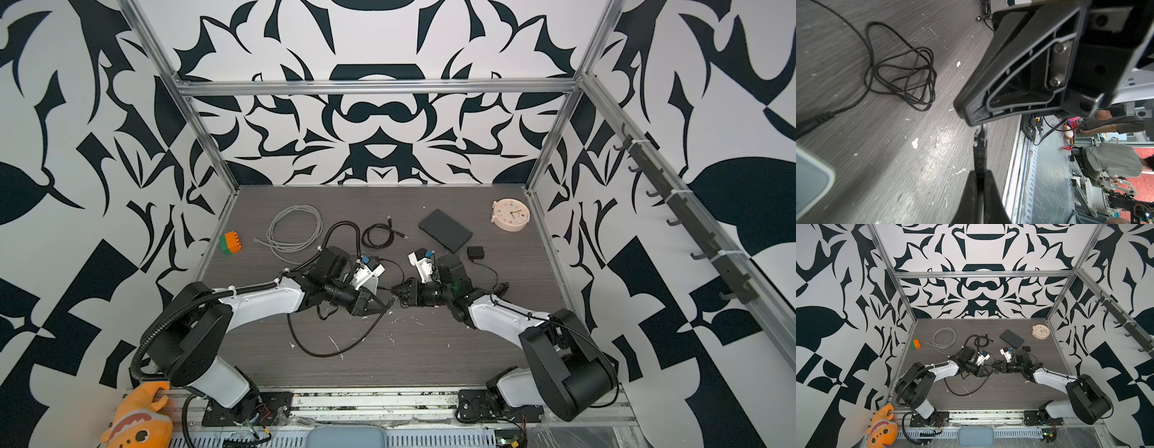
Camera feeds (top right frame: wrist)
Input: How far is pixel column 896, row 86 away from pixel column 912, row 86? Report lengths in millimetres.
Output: 18
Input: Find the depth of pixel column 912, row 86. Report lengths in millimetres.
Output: 155
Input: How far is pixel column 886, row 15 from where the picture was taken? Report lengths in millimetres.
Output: 148
